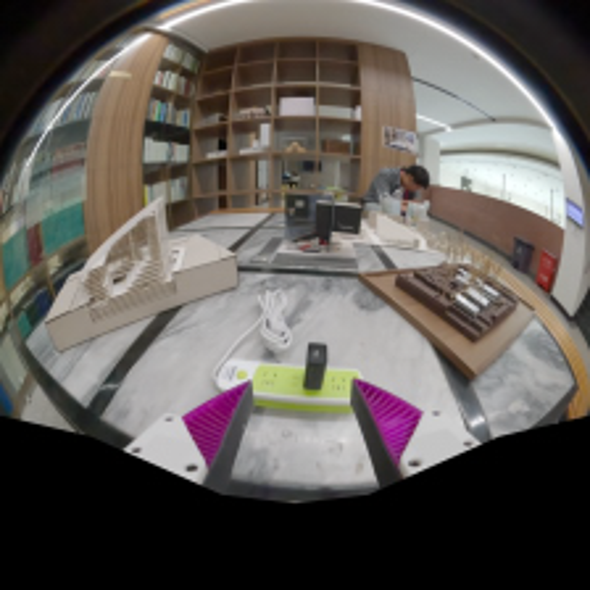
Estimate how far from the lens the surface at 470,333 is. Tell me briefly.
Close to 0.39 m.
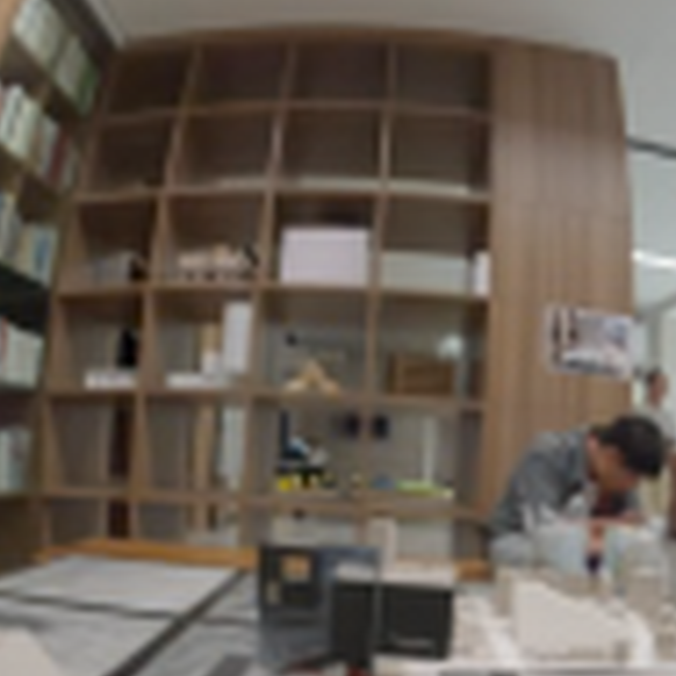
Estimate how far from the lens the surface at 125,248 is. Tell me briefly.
Close to 3.86 m.
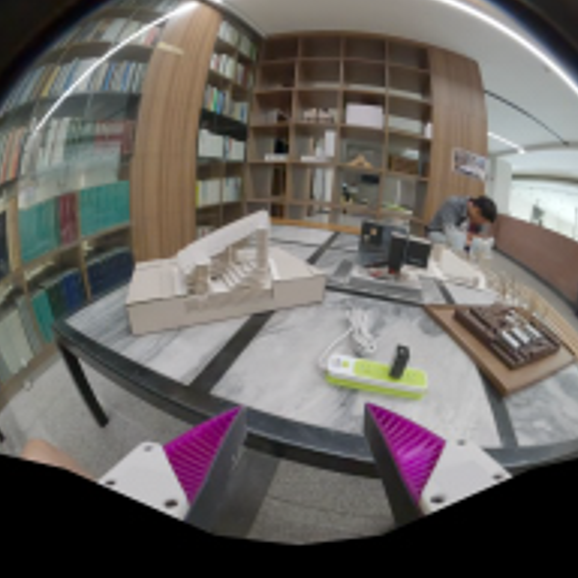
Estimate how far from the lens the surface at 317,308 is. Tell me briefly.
Close to 0.75 m.
